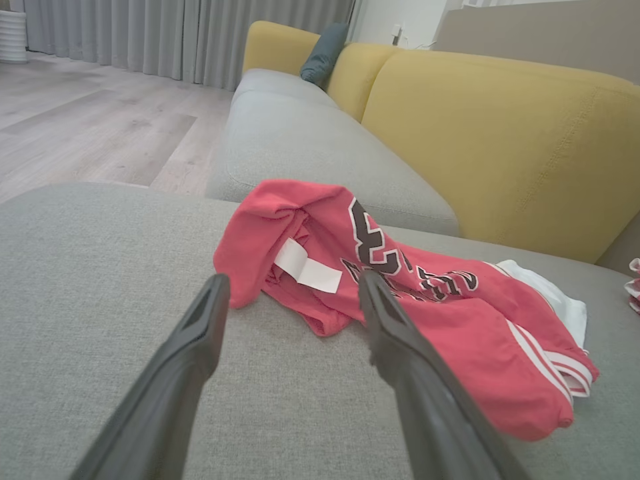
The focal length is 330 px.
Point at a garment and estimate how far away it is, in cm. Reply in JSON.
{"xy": [492, 327], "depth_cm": 24.0}
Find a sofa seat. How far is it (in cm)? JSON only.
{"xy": [21, 322], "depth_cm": 22.6}
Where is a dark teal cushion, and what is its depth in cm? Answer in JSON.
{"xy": [317, 69], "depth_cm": 222.6}
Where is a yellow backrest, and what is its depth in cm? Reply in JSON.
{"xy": [539, 142], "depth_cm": 61.5}
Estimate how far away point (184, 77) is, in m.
3.376
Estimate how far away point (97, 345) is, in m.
0.222
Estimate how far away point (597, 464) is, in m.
0.224
